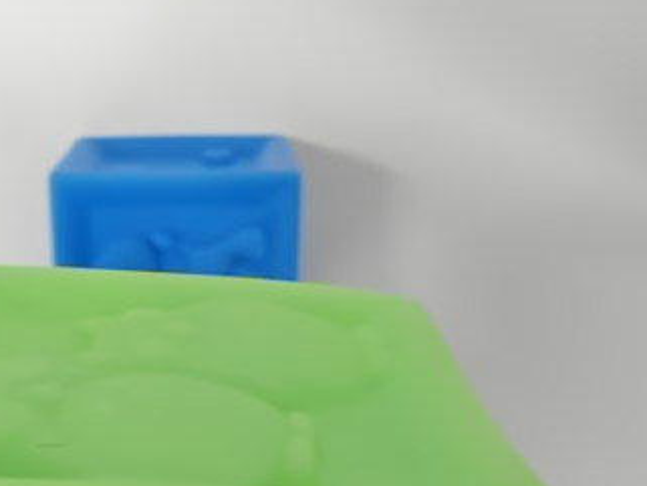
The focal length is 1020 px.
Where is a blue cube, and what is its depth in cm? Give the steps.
Position in the image: (172, 204)
Endpoints: (53, 207), (299, 207)
Span in pixels = 299 − 53 = 246 px
Real span ≈ 5.4 cm
Distance from the camera = focal length × real span / span in pixels = 1020 × 5.4 / 246 = 22.4 cm
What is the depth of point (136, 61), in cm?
26.2
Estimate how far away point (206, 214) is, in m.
0.223
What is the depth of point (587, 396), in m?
0.283
